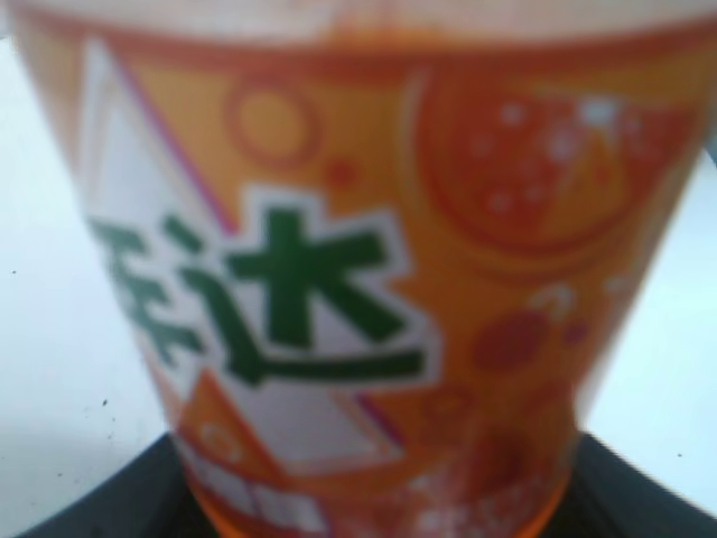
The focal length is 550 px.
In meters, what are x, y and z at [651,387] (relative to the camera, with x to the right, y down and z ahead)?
(0.106, 0.049, 0.201)

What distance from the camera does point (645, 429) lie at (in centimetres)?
18.8

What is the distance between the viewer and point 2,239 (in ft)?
0.787

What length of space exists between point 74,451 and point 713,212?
0.967ft

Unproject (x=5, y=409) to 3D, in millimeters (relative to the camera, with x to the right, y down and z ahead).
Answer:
(-114, 51, 179)

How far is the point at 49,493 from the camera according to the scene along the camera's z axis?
0.162 meters

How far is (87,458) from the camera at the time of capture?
0.563ft

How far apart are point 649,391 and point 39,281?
0.770 ft

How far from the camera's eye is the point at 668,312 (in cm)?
22.8

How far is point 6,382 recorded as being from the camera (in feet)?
0.614

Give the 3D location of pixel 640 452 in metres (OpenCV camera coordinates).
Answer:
(0.092, 0.066, 0.182)

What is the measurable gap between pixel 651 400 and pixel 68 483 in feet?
0.632

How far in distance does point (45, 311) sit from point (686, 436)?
232 mm

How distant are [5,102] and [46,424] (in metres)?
0.202

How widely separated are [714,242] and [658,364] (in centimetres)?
8.9

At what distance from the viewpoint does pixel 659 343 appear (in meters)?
0.216

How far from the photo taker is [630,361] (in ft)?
0.682

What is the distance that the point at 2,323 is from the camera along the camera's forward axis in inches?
8.11
